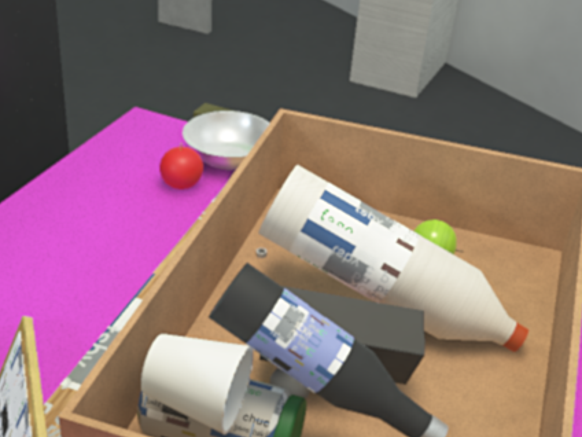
The vector from the bowl located at [224, 136] to the bottle located at [320, 355] has a length of 64.9 centimeters.
Relative to the camera, the bowl located at [224, 136] sits at a depth of 134.4 centimeters.
The cup located at [199, 378] sits 72.7 centimeters from the camera.
Measured point to point, the cup located at [199, 378] and pixel [293, 272] are 37.4 centimeters apart.
In camera coordinates, the bottle located at [320, 355] has a depth of 75.3 centimeters.
Of pixel [514, 268] and pixel [336, 393], the one in front from the camera's view is pixel [336, 393].
The depth at pixel [69, 366] is 92.5 centimeters.
The estimated depth of pixel [144, 116] from the camera is 140.8 centimeters.
